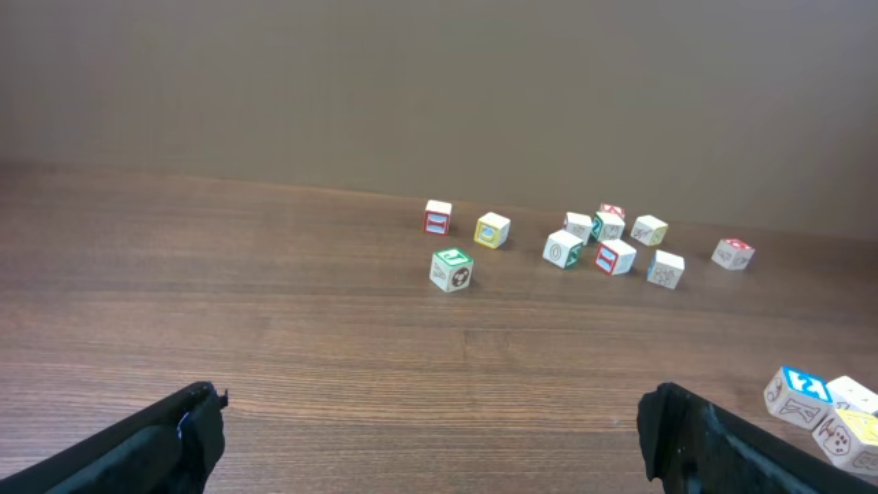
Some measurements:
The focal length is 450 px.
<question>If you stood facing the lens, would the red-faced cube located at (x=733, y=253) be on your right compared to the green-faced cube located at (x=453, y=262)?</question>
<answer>no</answer>
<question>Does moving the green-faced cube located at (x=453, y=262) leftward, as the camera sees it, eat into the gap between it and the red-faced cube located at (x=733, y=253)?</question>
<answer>no</answer>
